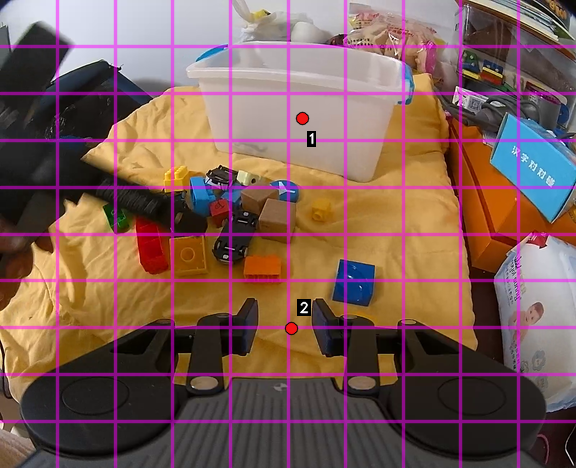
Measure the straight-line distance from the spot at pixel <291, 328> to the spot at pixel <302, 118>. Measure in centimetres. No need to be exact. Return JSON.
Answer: {"answer_cm": 22}
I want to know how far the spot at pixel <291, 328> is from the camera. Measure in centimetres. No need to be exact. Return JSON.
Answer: {"answer_cm": 20}
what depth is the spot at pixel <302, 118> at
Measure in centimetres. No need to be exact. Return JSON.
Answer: {"answer_cm": 28}
